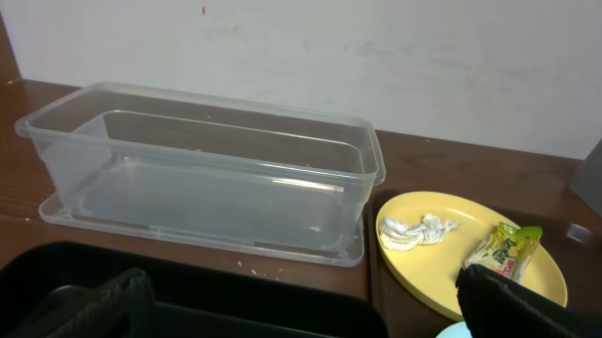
the white tissue at x=418, y=230 range from camera (centimeters)	35
the white wall at x=310, y=50 z-depth (centimeters)	54
measured depth of the spot at x=355, y=288 (centimeters)	29
the spot at x=435, y=169 or the spot at x=310, y=221 farther away	spot at x=435, y=169
